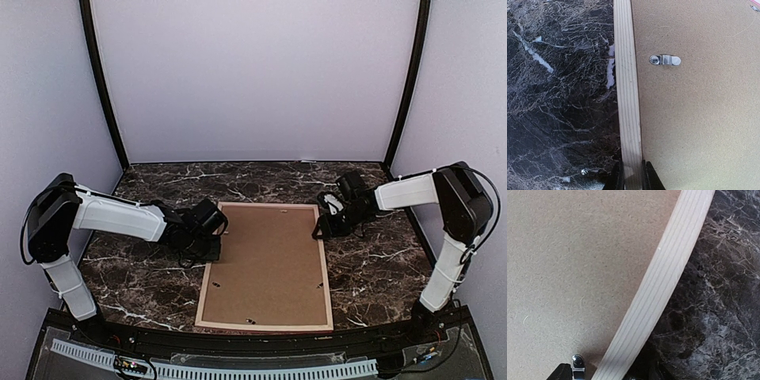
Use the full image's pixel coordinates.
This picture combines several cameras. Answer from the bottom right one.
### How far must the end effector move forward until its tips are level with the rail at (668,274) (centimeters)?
1.7 cm.

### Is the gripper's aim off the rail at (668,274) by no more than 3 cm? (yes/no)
No.

